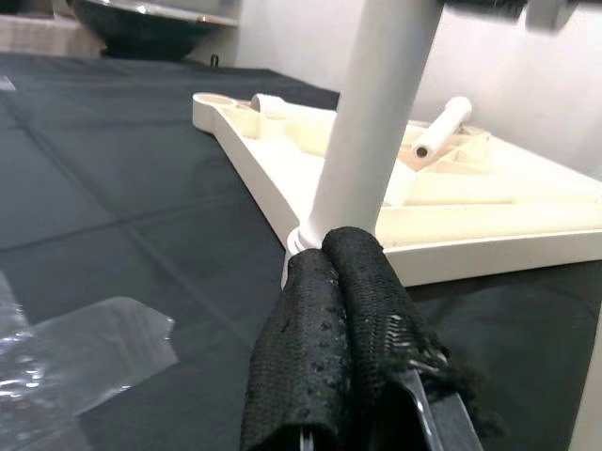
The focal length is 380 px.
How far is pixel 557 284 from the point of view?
30.2 cm

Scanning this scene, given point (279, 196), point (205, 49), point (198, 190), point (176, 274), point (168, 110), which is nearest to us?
point (176, 274)

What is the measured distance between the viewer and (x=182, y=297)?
206 mm

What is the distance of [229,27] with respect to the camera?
0.99 m

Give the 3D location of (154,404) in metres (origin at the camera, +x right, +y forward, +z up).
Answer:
(-0.061, 0.152, -0.072)

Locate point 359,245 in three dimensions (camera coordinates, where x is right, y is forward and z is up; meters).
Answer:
(0.012, 0.085, -0.005)

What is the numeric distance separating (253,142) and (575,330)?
0.33 meters

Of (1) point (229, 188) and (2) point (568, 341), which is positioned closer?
(2) point (568, 341)

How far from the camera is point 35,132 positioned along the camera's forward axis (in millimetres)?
346

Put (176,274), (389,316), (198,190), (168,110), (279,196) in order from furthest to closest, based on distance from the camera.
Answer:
(168,110), (198,190), (279,196), (176,274), (389,316)

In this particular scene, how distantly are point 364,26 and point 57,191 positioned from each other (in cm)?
24.0

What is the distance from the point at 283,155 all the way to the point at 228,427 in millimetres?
300

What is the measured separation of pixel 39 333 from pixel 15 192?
13.9 centimetres

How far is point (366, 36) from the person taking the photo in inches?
5.88

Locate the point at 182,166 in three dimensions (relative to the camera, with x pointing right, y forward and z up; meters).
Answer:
(-0.112, 0.344, 0.053)

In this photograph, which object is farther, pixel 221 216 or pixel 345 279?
pixel 221 216

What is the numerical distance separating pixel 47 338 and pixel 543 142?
2.444ft

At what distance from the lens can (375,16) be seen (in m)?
0.14

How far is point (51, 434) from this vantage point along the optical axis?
5.30 inches

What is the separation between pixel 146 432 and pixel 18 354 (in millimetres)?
67

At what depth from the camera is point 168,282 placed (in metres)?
0.21

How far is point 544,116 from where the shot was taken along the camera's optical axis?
25.53 inches

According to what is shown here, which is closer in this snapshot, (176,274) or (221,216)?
(176,274)
